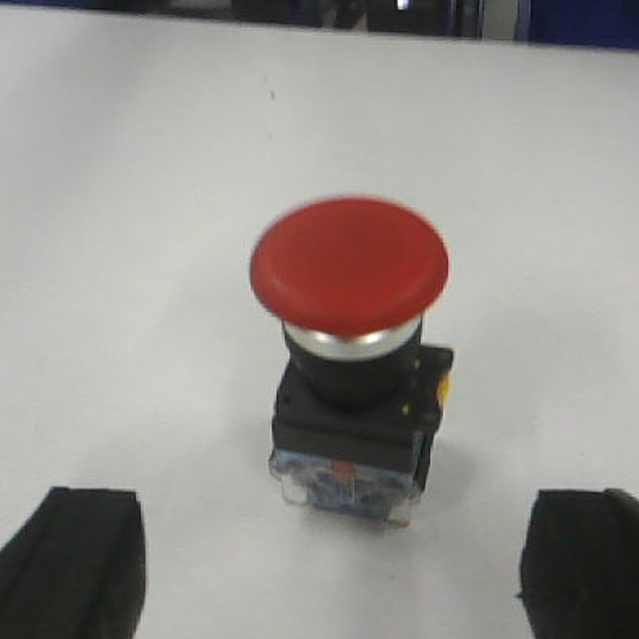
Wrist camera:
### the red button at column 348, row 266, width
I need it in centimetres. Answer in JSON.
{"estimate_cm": 3.2}

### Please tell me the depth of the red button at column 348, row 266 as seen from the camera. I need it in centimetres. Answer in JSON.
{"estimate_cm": 12.7}

